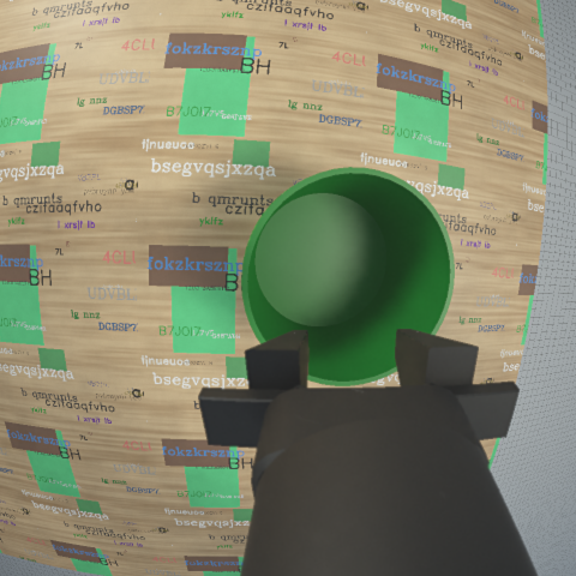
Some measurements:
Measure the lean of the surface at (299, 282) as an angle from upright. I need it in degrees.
90
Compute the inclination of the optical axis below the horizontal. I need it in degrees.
76
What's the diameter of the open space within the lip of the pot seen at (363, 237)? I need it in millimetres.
136
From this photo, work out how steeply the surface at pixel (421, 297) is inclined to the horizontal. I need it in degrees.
86
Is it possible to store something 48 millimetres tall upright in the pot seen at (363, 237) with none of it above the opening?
Yes
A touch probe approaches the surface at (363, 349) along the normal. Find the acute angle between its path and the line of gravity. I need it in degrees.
85
